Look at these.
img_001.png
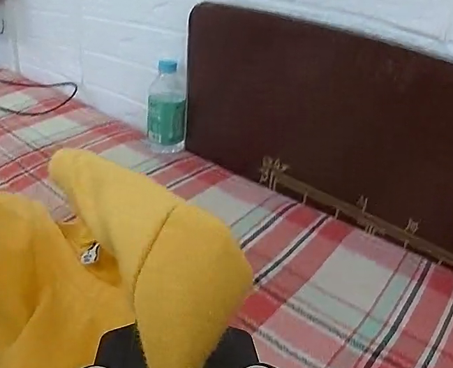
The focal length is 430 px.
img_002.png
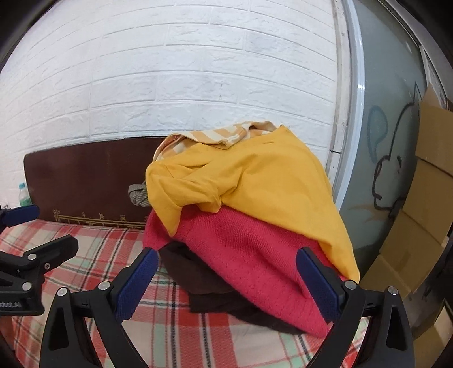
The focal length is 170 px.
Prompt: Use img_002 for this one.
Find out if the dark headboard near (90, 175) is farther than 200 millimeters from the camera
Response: Yes.

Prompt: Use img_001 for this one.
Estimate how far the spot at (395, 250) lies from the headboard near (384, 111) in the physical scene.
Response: Looks like 173 millimeters.

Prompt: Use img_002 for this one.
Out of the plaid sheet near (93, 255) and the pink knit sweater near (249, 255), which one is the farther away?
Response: The plaid sheet is further away.

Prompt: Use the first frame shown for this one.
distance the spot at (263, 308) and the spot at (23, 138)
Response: Straight line: 551 millimeters.

